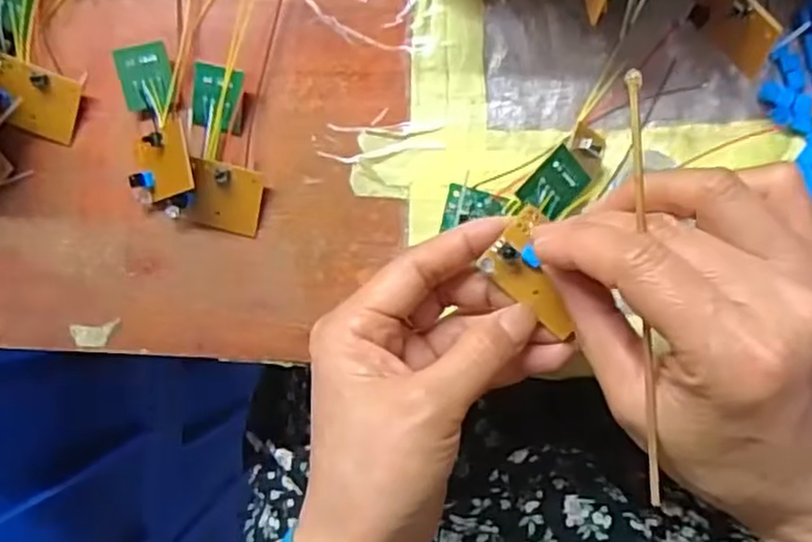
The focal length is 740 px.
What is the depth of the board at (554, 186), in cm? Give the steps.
Opposite edges: (574, 151), (521, 206)
Actual size ≈ 3.1 cm
Size in the image = √((574 − 521)² + (206 − 151)²) = 76 px
Distance from the camera = focal length × actual size / size in the image = 740 × 3.1 / 76 = 30.2 cm
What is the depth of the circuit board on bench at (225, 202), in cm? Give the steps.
Opposite edges: (192, 194), (262, 207)
Actual size ≈ 3.3 cm
Size in the image = √((262 − 192)² + (207 − 194)²) = 71 px
Distance from the camera = focal length × actual size / size in the image = 740 × 3.3 / 71 = 34.4 cm
